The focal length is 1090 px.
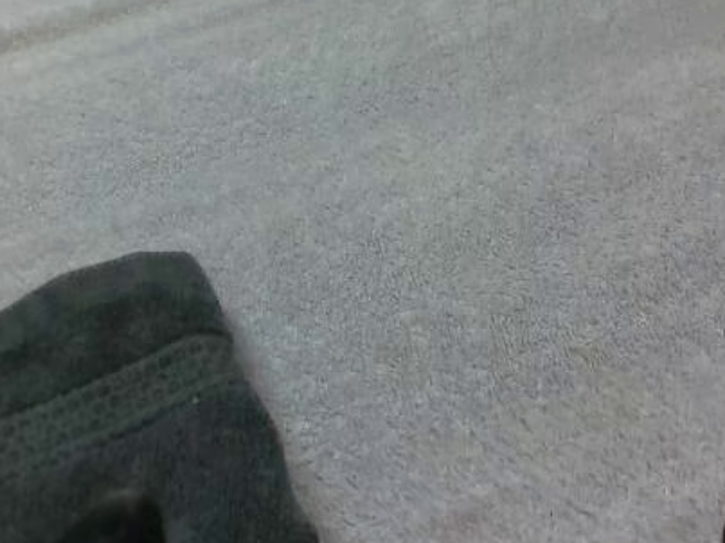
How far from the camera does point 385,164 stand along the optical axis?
1.520 ft

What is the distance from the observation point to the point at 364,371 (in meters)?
0.387

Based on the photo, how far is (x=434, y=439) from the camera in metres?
0.364

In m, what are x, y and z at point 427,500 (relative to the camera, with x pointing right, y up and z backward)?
(0.021, -0.073, -0.348)

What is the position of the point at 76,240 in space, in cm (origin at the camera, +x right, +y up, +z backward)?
(-11.7, 1.3, -45.4)

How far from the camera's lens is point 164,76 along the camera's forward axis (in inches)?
20.77

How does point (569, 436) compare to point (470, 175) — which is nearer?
point (569, 436)

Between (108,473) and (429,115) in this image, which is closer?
(108,473)

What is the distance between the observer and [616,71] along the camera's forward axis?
1.611 feet

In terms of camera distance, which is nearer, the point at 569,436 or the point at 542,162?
the point at 569,436

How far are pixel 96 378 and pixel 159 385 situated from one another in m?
0.021

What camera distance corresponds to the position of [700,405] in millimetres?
363

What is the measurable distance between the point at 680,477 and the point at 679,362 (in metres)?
0.047

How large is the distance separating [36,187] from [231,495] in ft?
0.683

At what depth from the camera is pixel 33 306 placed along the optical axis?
37.9 centimetres

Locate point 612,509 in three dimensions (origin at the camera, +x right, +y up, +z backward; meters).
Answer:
(0.078, -0.074, -0.339)

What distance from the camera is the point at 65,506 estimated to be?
0.336 meters

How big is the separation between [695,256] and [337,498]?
0.541ft

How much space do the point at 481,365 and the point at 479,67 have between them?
0.176m

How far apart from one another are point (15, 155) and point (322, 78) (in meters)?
0.143

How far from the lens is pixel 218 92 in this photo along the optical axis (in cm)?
51.3
